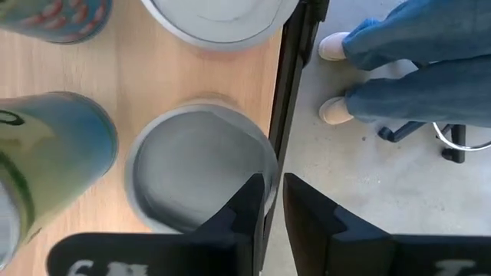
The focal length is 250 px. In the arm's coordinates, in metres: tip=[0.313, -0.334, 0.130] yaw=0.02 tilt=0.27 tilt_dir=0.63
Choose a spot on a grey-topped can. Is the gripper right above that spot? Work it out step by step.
Grey-topped can: at (198, 165)
Going straight down, the gripper lands at: (254, 165)
Error right in the picture ≈ -0.030 m
Error up in the picture ≈ 0.000 m
Picture right, in the arm's axes = (cos(yaw), sin(yaw)) = (cos(0.02), sin(0.02)) = (1.000, 0.020)
Picture up, in the arm's axes = (-sin(yaw), cos(yaw)) = (-0.020, 1.000)
Move = error right * picture right + error up * picture up = -0.030 * (1.000, 0.020) + 0.000 * (-0.020, 1.000) = (-0.030, -0.001) m
New position = tip + move = (0.313, -0.334) + (-0.030, -0.001) = (0.283, -0.335) m
Length of the move = sqrt((-0.030)^2 + (-0.001)^2) = 0.030 m
Lined up (within 0.02 m)? 0.030 >= 0.02, so no
